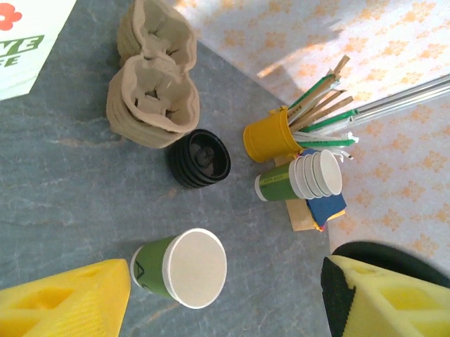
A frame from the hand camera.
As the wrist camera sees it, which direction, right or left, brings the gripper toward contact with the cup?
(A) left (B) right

(A)

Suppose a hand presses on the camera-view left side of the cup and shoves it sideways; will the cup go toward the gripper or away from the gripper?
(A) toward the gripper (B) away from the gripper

(A)

